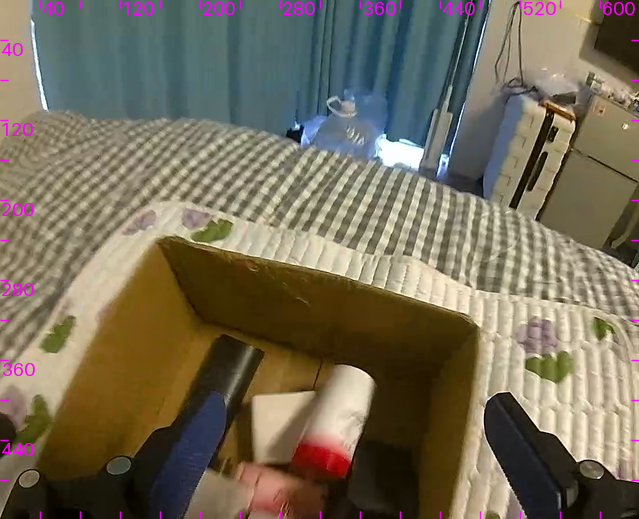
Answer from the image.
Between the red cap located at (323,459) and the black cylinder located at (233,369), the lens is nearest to the red cap.
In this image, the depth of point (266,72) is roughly 61.9 inches.
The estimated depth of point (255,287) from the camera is 9.4 inches.
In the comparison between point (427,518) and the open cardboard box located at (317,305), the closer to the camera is point (427,518).
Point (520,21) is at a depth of 51.0 inches.
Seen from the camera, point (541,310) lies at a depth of 11.6 inches.
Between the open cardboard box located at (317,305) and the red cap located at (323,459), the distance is 3.9 inches.
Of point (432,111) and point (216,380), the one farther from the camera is point (432,111).
